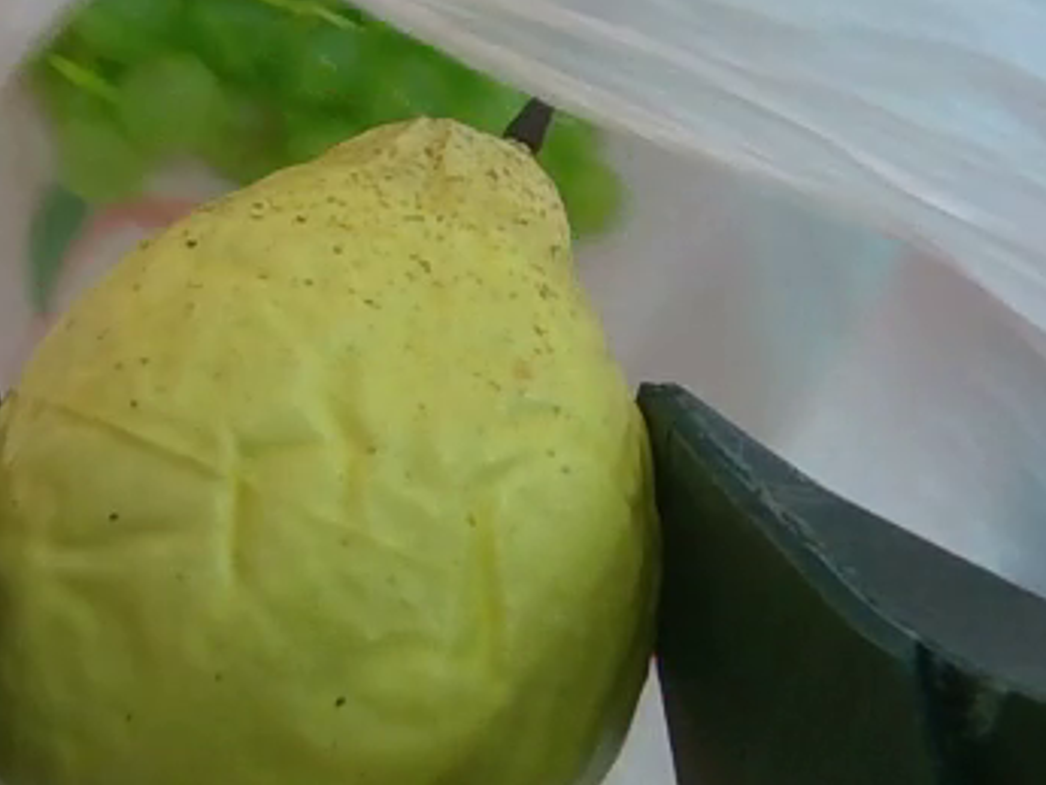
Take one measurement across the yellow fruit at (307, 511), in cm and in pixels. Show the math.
Actual span: about 6.2 cm
Opposite edges: (25, 370), (643, 679)
Span in the image = sqrt((643 - 25)^2 + (679 - 370)^2) = 691 px
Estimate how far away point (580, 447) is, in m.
0.12
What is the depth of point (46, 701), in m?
0.11
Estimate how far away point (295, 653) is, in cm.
10.0
